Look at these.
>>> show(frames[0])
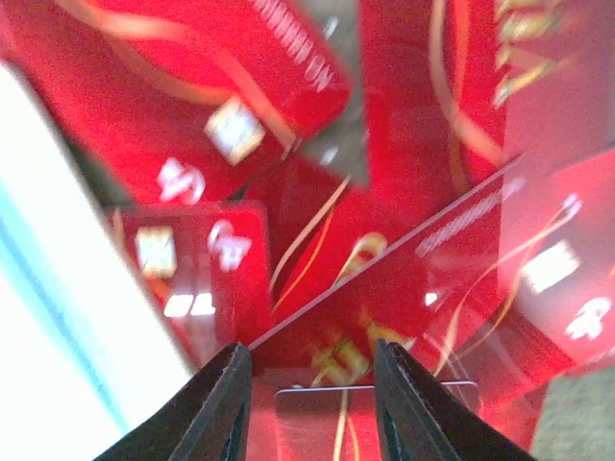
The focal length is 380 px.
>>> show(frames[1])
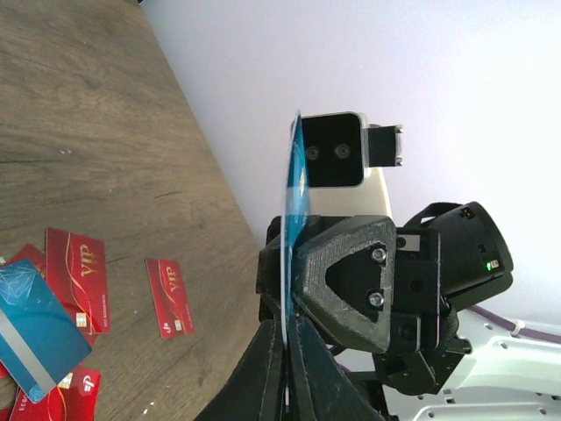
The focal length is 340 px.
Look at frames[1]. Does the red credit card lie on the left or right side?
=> Left
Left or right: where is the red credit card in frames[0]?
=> Left
